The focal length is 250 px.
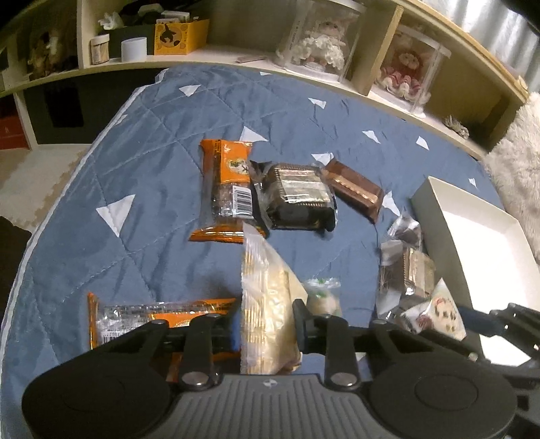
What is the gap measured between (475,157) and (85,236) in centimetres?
87.8

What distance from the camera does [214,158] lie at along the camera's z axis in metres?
0.23

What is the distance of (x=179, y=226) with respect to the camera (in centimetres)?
20.6

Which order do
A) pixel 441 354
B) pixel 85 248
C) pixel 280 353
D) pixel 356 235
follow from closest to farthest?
1. pixel 441 354
2. pixel 280 353
3. pixel 85 248
4. pixel 356 235

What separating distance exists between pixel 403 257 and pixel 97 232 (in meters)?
0.29

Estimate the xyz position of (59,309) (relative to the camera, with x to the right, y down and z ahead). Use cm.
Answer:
(-16.1, 4.9, 13.9)

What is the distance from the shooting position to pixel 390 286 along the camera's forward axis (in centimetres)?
22.7

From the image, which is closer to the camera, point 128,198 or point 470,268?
point 128,198

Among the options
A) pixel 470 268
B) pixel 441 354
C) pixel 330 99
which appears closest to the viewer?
pixel 441 354

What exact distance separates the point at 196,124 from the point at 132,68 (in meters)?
0.37

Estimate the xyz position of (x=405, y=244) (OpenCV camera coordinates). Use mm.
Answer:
(145, -2, 242)

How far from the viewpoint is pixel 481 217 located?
0.34 m

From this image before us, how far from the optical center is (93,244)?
17.4 centimetres

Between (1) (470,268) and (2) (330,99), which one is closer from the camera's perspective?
(1) (470,268)

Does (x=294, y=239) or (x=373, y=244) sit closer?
(x=294, y=239)

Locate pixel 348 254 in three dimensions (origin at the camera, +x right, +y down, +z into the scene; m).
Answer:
(0.080, 0.008, 0.248)

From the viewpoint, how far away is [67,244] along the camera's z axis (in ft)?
0.55

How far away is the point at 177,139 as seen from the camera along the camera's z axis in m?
0.26

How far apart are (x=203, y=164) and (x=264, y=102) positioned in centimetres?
18.0

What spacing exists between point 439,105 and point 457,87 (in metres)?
0.11

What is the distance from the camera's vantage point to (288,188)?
22.4 centimetres

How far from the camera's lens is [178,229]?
205 mm

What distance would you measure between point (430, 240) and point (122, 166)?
37.2 cm
